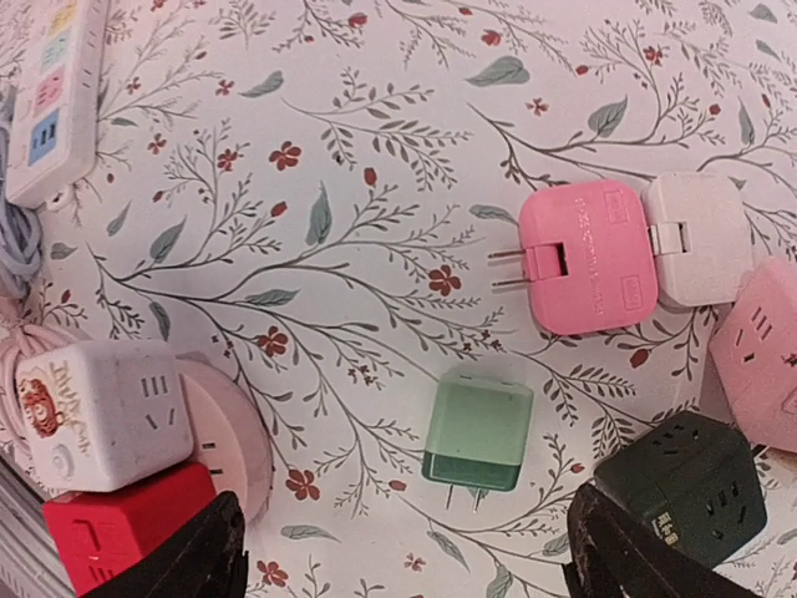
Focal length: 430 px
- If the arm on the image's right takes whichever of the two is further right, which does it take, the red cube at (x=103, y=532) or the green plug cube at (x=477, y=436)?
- The green plug cube.
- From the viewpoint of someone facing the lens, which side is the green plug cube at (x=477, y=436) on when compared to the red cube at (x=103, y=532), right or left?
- Left.
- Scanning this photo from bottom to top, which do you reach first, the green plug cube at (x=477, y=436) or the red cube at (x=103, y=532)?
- The red cube.
